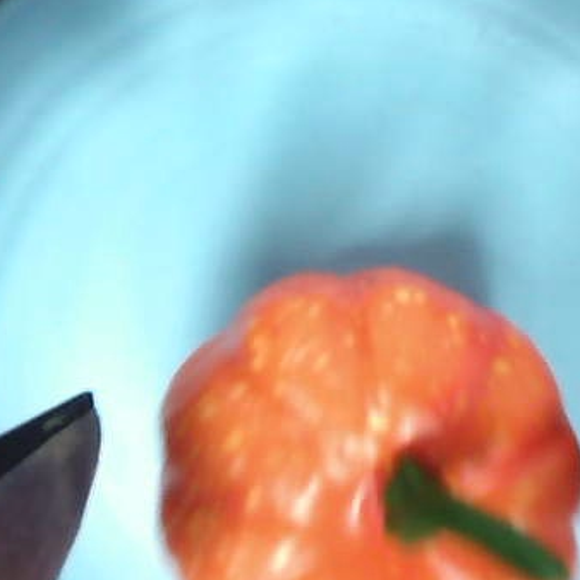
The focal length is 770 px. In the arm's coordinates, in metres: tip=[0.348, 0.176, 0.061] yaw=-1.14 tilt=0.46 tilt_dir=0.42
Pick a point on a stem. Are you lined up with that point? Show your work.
Stem: pixel (422, 507)
Where the gripper would land: (349, 413)
Offset right in the image ≈ 0.011 m
Offset up in the image ≈ -0.013 m
Image right, in the arm's axes = (cos(yaw), sin(yaw)) = (cos(-1.14), sin(-1.14)) = (0.418, -0.909)
Image up, in the arm's axes = (-sin(yaw), cos(yaw)) = (0.909, 0.418)
Move = offset right * image right + offset up * image up = 0.011 * (0.418, -0.909) + (-0.013) * (0.909, 0.418) = (-0.007, -0.015) m
New position = tip + move = (0.348, 0.176) + (-0.007, -0.015) = (0.341, 0.161) m
Length of the move = sqrt((-0.007)^2 + (-0.015)^2) = 0.017 m
Lined up (within 0.02 m)? 0.017 < 0.02, so yes
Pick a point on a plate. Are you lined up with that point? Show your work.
Plate: pixel (270, 81)
Where the gripper would land: (349, 413)
Offset right in the image ≈ -0.018 m
Offset up in the image ≈ 0.070 m
Image right, in the arm's axes = (cos(yaw), sin(yaw)) = (cos(-1.14), sin(-1.14)) = (0.418, -0.909)
Image up, in the arm's axes = (-sin(yaw), cos(yaw)) = (0.909, 0.418)
Move = offset right * image right + offset up * image up = -0.018 * (0.418, -0.909) + 0.070 * (0.909, 0.418) = (0.056, 0.046) m
New position = tip + move = (0.348, 0.176) + (0.056, 0.046) = (0.404, 0.222) m
Length of the move = sqrt(0.056^2 + 0.046^2) = 0.072 m
Lined up (within 0.02 m)? 0.072 >= 0.02, so no
